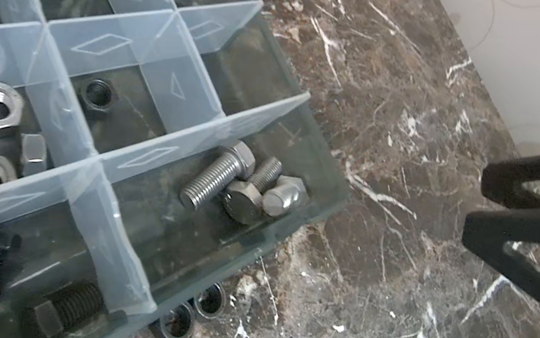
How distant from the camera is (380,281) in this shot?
0.327 metres

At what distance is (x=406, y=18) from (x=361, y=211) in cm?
28.1

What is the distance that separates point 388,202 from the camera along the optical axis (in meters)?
0.366

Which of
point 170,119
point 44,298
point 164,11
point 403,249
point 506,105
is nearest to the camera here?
point 44,298

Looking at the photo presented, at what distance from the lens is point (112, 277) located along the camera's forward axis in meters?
0.171

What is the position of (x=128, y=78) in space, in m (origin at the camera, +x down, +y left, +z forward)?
(-0.054, 0.091, 0.239)

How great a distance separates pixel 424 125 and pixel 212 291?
12.23 inches

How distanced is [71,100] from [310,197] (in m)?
0.163

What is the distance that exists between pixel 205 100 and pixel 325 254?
5.76 inches

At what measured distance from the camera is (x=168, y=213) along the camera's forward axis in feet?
0.750

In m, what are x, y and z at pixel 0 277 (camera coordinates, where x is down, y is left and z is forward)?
(0.045, 0.118, 0.158)

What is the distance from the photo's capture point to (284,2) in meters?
0.373

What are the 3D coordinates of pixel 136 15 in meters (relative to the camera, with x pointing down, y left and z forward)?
(-0.073, 0.068, 0.190)

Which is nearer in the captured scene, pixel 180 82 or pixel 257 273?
pixel 180 82

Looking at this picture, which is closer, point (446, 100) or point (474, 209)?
point (474, 209)

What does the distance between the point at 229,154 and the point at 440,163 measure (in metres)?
0.274

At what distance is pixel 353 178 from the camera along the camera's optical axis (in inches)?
13.70

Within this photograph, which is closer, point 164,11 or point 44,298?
point 44,298

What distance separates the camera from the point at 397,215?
36.7cm

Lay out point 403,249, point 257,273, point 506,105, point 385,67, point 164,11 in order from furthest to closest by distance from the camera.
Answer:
point 506,105, point 385,67, point 403,249, point 257,273, point 164,11

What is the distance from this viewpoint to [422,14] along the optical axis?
0.542m

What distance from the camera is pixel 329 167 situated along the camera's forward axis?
259 mm

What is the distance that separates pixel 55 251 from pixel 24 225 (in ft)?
0.062
